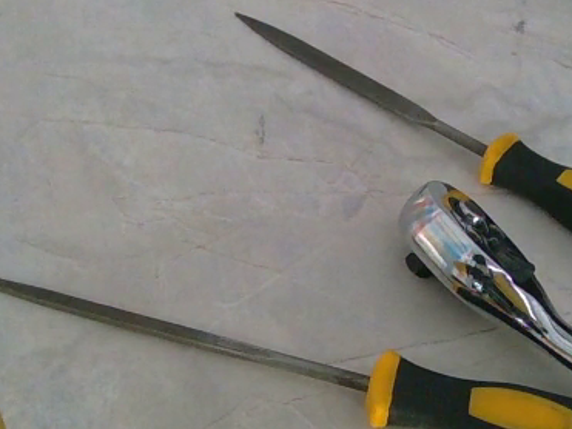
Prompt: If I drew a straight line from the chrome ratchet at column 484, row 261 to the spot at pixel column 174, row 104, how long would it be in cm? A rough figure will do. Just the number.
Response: 12

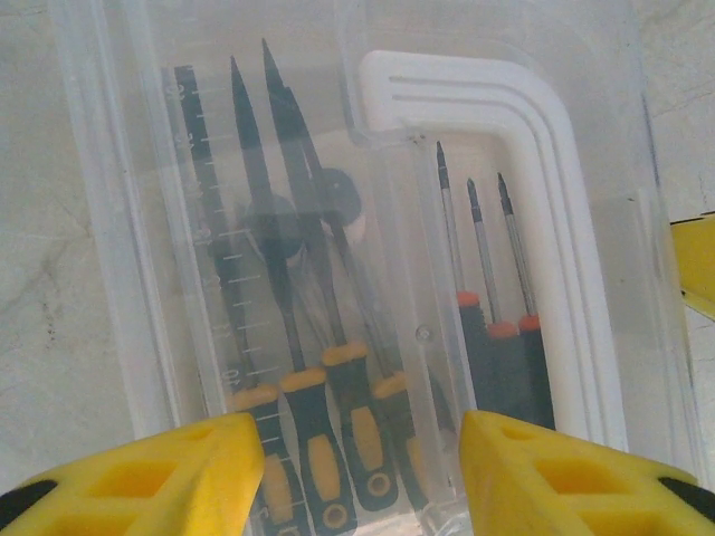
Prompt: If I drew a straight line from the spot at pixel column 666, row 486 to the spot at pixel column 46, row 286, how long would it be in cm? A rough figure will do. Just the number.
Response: 23

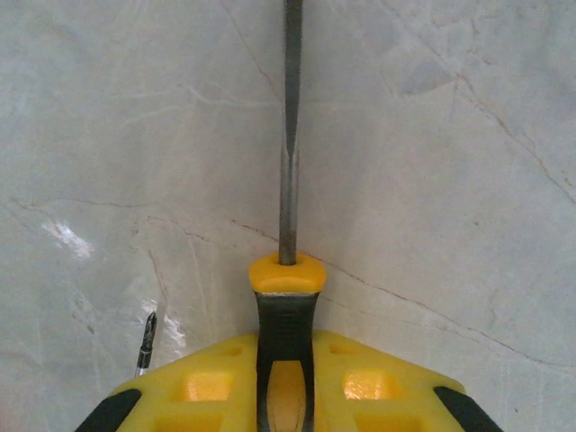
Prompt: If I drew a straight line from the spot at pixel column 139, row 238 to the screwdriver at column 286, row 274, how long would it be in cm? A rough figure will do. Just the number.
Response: 4

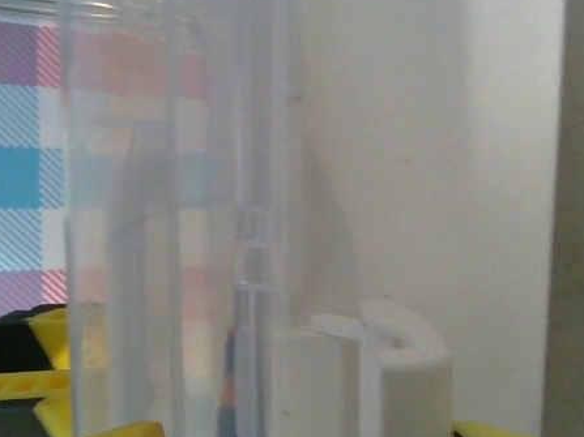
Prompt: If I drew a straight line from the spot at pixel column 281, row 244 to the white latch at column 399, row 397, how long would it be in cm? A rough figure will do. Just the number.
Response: 5

